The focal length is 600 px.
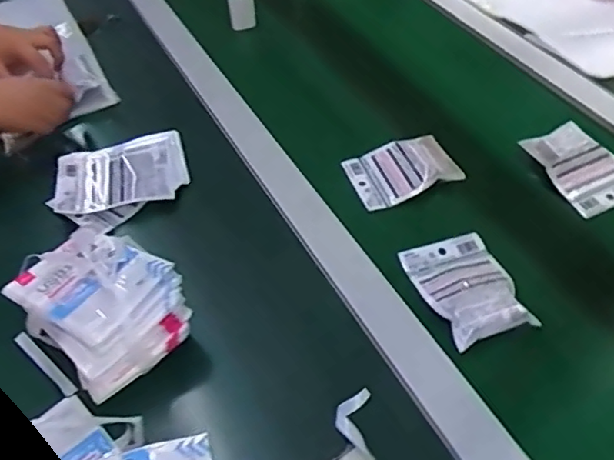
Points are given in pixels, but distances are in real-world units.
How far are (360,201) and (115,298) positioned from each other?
0.316m

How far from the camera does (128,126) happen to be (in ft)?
2.804

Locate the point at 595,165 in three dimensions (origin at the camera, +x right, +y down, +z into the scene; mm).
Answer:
(355, -79, 740)

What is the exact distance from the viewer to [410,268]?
0.642m

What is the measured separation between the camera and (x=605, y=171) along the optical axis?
2.418 feet

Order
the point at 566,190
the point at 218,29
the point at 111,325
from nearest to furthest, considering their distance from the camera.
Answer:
the point at 111,325
the point at 566,190
the point at 218,29

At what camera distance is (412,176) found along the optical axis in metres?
0.729

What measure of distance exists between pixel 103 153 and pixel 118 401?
35.1cm

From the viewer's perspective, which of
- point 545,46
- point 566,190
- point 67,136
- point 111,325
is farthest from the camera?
point 545,46

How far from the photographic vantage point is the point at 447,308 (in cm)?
60.3

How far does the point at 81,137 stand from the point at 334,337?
0.444m

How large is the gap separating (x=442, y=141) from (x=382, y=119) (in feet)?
0.640

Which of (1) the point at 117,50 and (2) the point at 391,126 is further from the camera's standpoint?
(2) the point at 391,126

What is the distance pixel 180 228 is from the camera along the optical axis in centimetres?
72.9

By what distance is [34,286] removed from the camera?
1.846 feet

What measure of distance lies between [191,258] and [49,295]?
201mm

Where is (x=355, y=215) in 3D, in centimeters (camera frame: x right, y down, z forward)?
(5.8, -1.7, 71.6)

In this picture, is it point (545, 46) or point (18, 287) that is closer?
point (18, 287)

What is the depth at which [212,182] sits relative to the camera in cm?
73.8

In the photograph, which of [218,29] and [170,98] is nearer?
[170,98]

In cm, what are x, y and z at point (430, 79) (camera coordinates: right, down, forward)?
(19.0, -23.2, 92.8)

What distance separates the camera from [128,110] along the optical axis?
863 millimetres

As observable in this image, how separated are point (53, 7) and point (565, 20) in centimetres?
87.4
